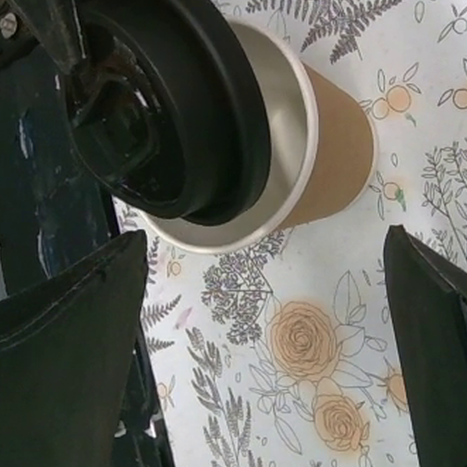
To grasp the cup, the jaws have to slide right.
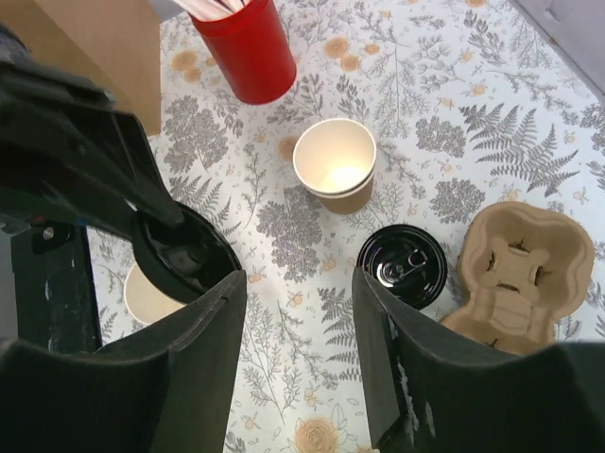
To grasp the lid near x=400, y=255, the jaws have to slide right.
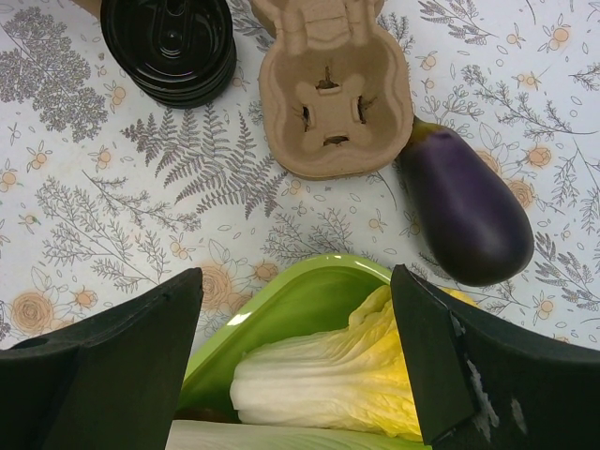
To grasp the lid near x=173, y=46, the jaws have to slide left.
